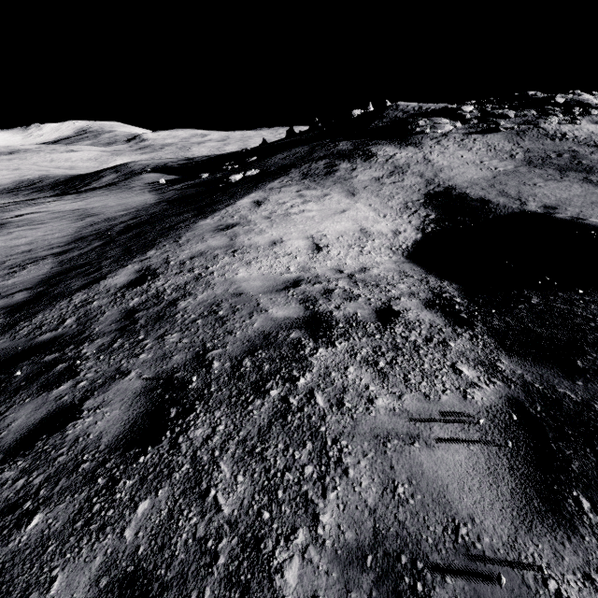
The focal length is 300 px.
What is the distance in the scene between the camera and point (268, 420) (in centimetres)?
258

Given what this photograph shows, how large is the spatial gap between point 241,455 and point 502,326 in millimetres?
3807

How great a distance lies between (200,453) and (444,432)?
1.92m

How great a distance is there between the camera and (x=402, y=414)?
98.8 inches

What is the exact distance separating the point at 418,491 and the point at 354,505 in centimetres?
42

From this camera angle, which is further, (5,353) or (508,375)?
(5,353)

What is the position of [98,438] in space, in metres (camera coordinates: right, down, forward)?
(-1.75, 1.22, 2.60)

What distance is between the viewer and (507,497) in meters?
1.86

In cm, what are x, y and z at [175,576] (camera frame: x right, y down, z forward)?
(-68, 154, 165)

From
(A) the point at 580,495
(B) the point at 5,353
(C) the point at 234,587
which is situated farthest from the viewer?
(B) the point at 5,353

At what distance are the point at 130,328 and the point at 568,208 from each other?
493 inches

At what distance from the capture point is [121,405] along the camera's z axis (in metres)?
2.96

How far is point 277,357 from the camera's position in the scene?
3377 millimetres

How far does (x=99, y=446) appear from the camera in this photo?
8.29ft

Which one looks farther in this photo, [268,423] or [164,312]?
[164,312]

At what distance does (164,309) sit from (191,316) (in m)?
0.65

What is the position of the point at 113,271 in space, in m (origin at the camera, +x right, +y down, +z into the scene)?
(-4.05, -0.60, 6.54)

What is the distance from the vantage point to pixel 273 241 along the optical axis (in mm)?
7727

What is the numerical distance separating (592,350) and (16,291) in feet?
32.9

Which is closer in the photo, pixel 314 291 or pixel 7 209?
pixel 314 291

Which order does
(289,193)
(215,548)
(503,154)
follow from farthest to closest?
(503,154) → (289,193) → (215,548)

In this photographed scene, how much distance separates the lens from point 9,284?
7109 millimetres

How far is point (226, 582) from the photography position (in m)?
1.61
